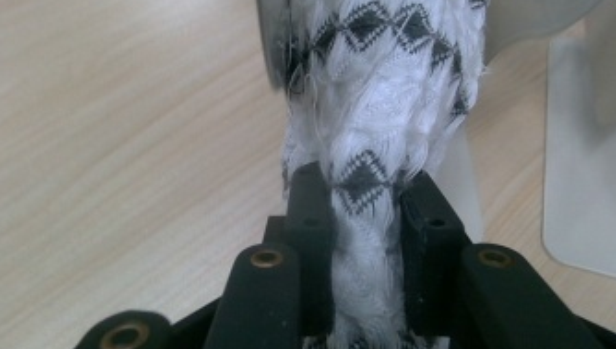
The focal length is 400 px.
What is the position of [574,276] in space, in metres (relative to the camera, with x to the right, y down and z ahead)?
(0.120, 0.046, 0.177)

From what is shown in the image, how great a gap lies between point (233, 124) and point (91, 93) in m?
0.08

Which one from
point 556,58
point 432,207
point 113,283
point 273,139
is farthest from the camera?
point 556,58

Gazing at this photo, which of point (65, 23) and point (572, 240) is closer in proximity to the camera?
point (572, 240)

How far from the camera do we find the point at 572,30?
0.23m

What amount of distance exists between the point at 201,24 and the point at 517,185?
0.19 m

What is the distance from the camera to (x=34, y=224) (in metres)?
0.18

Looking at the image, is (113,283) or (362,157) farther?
(113,283)

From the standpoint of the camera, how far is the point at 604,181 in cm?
19.5

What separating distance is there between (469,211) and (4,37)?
26.4 centimetres

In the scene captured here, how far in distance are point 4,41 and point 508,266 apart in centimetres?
26.9

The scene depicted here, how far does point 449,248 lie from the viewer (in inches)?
2.95

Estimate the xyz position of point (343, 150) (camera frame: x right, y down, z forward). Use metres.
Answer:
(0.008, -0.005, 0.084)

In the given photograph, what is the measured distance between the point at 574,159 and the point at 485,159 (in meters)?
0.05

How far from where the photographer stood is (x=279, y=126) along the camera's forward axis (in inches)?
7.94

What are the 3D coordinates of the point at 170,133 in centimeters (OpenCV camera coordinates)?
(-6.8, -2.0, 19.9)

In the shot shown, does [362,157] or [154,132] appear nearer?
[362,157]

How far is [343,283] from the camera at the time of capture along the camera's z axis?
8.1 centimetres

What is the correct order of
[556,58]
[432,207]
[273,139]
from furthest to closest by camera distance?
[556,58] → [273,139] → [432,207]

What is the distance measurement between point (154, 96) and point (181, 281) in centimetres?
9.6

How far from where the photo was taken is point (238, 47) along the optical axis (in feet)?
0.73

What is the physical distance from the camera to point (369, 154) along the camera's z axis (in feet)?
0.27

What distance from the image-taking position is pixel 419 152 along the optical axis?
0.09 m
